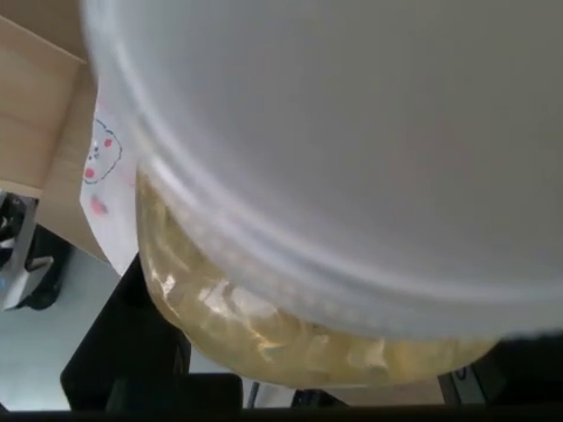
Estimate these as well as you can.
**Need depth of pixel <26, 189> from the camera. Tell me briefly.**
The depth is 71.8 cm.

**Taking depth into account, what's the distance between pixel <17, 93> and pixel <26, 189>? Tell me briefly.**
About 18.0 cm, straight-line.

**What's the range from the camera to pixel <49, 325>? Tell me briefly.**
The depth is 185.2 cm.

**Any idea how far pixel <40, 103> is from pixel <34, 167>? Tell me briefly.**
~12.3 cm

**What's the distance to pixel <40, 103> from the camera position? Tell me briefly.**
69.3 cm or so.

